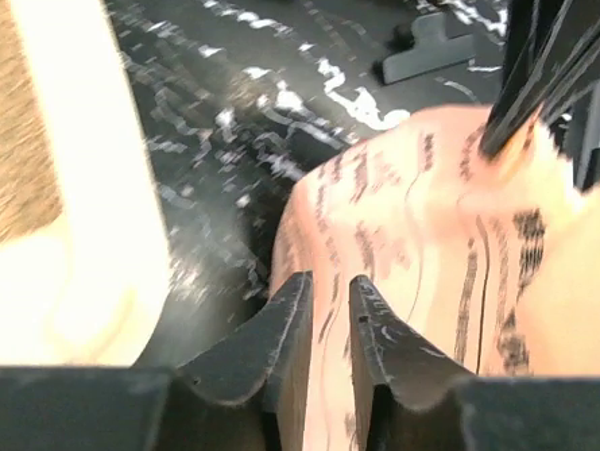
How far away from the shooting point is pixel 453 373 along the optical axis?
0.265 feet

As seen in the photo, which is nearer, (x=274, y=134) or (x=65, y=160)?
(x=65, y=160)

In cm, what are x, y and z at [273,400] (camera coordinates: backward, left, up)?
(-6.9, 0.3, -2.3)

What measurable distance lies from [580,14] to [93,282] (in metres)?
0.21

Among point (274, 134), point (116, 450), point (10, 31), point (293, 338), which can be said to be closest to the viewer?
point (116, 450)

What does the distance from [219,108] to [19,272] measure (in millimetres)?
176

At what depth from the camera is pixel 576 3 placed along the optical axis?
173mm

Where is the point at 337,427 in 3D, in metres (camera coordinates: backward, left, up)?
(-0.239, -0.017, -0.092)

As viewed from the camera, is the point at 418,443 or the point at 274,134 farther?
the point at 274,134

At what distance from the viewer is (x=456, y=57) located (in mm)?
428

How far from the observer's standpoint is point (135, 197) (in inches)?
9.49

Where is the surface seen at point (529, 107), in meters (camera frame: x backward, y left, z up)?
(-0.201, -0.090, 0.047)

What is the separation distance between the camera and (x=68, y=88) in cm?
20.5

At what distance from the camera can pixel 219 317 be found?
331 mm

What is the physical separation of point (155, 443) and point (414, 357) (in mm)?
60

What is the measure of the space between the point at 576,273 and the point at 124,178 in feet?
0.61

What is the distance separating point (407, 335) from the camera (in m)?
0.10

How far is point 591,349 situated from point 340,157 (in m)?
0.16

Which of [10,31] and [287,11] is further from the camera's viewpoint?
[287,11]

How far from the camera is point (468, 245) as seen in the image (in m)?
0.21

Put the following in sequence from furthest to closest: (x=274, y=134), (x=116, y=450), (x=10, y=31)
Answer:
(x=274, y=134) > (x=10, y=31) > (x=116, y=450)

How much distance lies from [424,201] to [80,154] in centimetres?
14.3

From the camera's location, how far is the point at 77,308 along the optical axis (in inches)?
8.39
